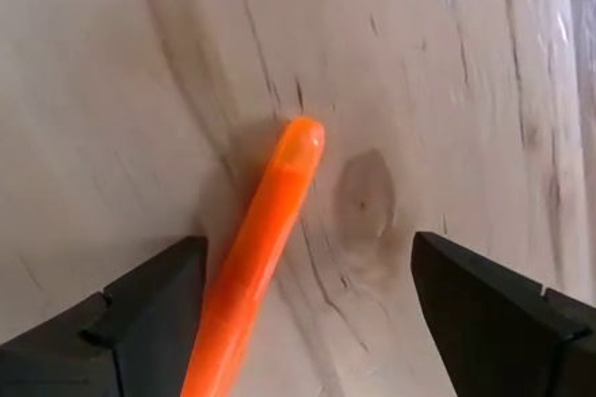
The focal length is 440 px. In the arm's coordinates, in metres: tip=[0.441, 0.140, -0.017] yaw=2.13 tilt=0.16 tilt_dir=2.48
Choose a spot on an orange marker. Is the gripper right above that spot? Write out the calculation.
Orange marker: at (252, 256)
Going straight down, the gripper lands at: (312, 252)
Offset right in the image ≈ -0.018 m
Offset up in the image ≈ 0.009 m
Image right, in the arm's axes = (cos(yaw), sin(yaw)) = (cos(2.13), sin(2.13)) = (-0.531, 0.848)
Image up, in the arm's axes = (-sin(yaw), cos(yaw)) = (-0.848, -0.531)
Move = offset right × image right + offset up × image up = -0.018 × (-0.531, 0.848) + 0.009 × (-0.848, -0.531) = (0.002, -0.020) m
New position = tip + move = (0.441, 0.140) + (0.002, -0.020) = (0.443, 0.120) m
Length of the move = √(0.002² + (-0.020)²) = 0.02010 m
Lined up (within 0.02 m)? 0.02010 ≥ 0.02, so no
